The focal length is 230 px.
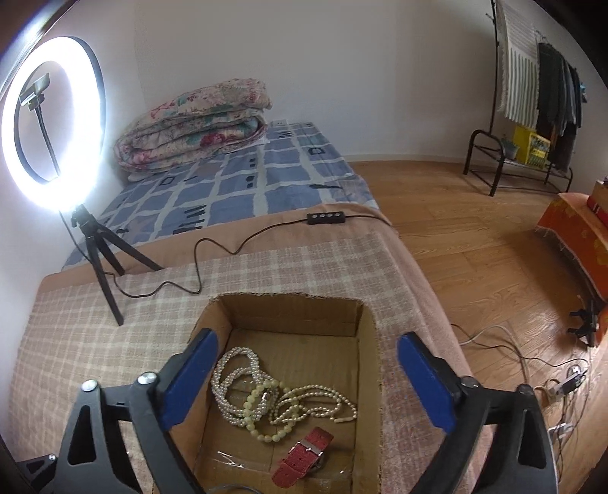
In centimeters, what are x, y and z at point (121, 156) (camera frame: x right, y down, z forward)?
(-82.8, -48.3, 72.4)

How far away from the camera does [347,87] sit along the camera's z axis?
110.8 centimetres

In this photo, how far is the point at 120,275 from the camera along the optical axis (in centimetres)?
37.4

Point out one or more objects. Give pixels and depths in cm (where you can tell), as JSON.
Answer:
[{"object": "wooden floor", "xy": [475, 235], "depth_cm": 86.1}, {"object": "black tripod", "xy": [98, 250]}, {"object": "folded quilt", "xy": [193, 125], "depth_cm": 76.5}, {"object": "pale bead bracelet", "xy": [266, 414]}, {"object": "red watch", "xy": [304, 456], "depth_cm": 12.8}, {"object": "open cardboard box", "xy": [368, 364], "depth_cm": 19.9}]

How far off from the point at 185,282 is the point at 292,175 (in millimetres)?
435

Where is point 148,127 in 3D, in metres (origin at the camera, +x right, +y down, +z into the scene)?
(-0.660, -0.573, 0.689)

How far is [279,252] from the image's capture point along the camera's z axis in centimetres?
37.4

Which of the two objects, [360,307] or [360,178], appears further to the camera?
[360,178]

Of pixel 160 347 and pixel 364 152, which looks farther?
pixel 364 152

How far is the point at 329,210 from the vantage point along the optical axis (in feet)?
1.493

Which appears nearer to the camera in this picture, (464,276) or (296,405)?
(296,405)

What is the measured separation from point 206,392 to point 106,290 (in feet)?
0.827

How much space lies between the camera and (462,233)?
0.880 m

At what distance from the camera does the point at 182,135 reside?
0.789 meters

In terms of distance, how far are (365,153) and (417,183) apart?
437 millimetres

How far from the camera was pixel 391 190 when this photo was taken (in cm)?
117.2

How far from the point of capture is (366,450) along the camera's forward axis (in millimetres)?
143

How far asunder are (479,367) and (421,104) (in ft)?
5.169
